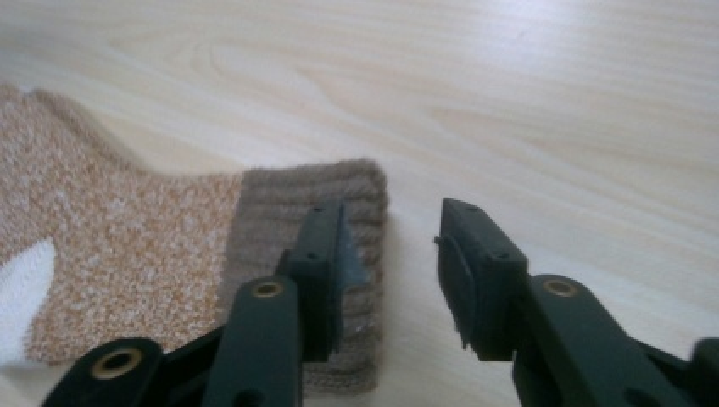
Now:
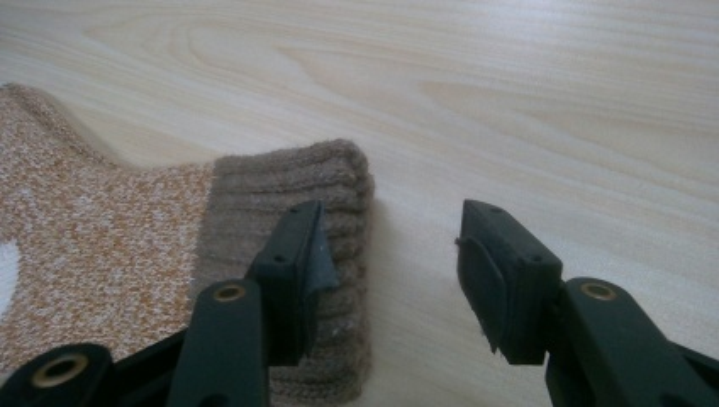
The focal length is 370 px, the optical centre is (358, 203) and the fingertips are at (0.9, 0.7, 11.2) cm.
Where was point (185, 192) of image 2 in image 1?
[215, 200]
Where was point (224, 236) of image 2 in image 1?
[253, 241]
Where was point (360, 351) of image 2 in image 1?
[379, 347]
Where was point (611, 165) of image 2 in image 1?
[599, 189]
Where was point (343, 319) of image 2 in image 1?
[365, 318]
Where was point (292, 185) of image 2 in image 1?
[319, 198]
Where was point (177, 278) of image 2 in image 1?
[207, 279]
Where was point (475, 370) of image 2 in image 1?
[475, 369]
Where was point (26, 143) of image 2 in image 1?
[60, 147]
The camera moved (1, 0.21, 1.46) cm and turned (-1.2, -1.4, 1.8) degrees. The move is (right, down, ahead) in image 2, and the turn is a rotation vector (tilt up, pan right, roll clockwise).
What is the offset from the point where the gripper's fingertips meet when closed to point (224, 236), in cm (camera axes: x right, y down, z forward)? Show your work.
In image 1: (253, 241)
Lens distortion: small
Without the rotation = (253, 241) rotated by (1.2, 1.4, -1.8) degrees = (264, 236)
Shift in x = 264 − 224 = 40 px
Pixels from centre = 264 − 358 = -94 px
Depth = (focal length × move right − pixels from centre × move ahead) ÷ shift = (370 × 1 − (-94) × 1.46) ÷ 40 = (370 − (-137.24)) ÷ 40 = 507.24 ÷ 40 = 12.7 cm
Right of the camera = (x − centre x) × depth ÷ focal length = (224 − 358) × 12.7 ÷ 370 = -4.6 cm
Down from the camera = (y − centre y) × depth ÷ focal length = (236 − 203) × 12.7 ÷ 370 = 1.1 cm
Offset = (right, down, depth) − fingertips = (-4.6, 1.1, 12.7) − (0.9, 0.7, 11.2) = (-5.5, 0.4, 1.5) cm
Between the fingers? no
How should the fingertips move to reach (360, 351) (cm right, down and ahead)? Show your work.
In image 1: (379, 347)
Lens distortion: small
Without the rotation = (379, 347) rotated by (1.2, 1.4, -1.8) degrees = (392, 338)
Shift in x = 392 − 360 = 32 px
Pixels from centre = 392 − 358 = 34 px
Depth = (focal length × move right − pixels from centre × move ahead) ÷ shift = (370 × 1 − 34 × 1.46) ÷ 32 = (370 − 49.64) ÷ 32 = 320.36 ÷ 32 = 10.0 cm
Right of the camera = (x − centre x) × depth ÷ focal length = (360 − 358) × 10.0 ÷ 370 = 0.1 cm
Down from the camera = (y − centre y) × depth ÷ focal length = (351 − 203) × 10.0 ÷ 370 = 4.0 cm
Offset = (right, down, depth) − fingertips = (0.1, 4.0, 10.0) − (0.9, 0.7, 11.2) = (-0.8, 3.3, -1.2) cm
Between the fingers? no
